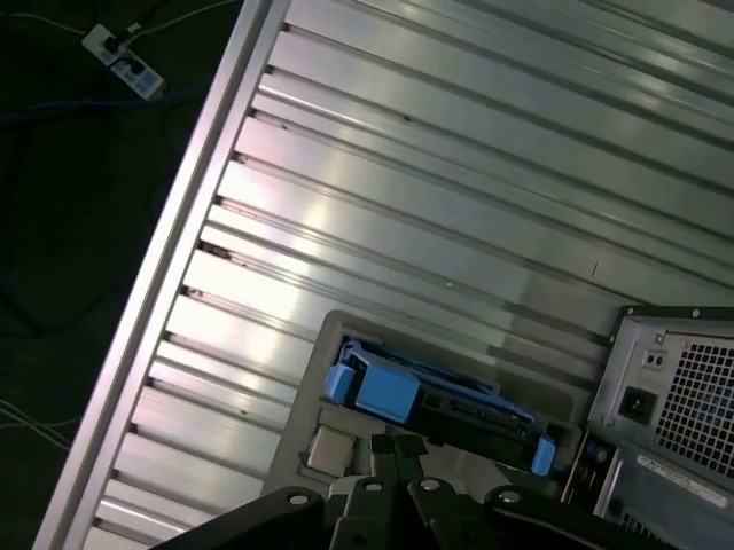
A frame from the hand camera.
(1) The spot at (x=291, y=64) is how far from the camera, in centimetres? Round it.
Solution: Maybe 39 cm.
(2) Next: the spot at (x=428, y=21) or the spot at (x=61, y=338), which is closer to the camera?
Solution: The spot at (x=428, y=21) is in front.
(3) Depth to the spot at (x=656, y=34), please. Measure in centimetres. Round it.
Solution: The spot at (x=656, y=34) sits about 40 cm away.
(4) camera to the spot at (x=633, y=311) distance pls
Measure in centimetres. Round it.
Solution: Approximately 36 cm.
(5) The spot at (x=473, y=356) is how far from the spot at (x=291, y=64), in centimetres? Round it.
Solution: Estimated: 29 cm.
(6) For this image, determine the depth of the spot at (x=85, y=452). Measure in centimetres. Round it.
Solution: The camera is 37 cm from the spot at (x=85, y=452).
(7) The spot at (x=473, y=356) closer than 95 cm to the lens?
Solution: Yes.
